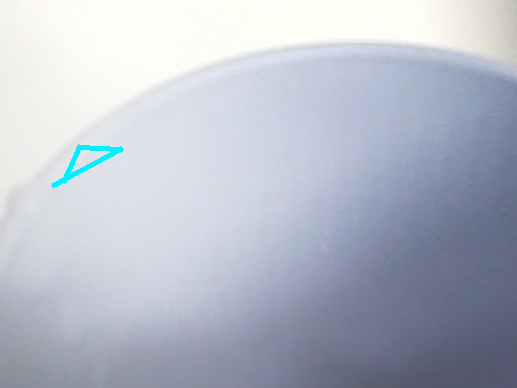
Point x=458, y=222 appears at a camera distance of 118 millimeters.
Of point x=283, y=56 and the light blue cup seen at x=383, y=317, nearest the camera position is point x=283, y=56.
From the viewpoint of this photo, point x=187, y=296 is 116 millimeters away.
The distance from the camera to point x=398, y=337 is 134 millimeters.
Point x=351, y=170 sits 116 millimeters from the camera.
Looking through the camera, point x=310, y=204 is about 118 millimeters away.
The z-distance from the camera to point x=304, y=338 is 133 millimeters.
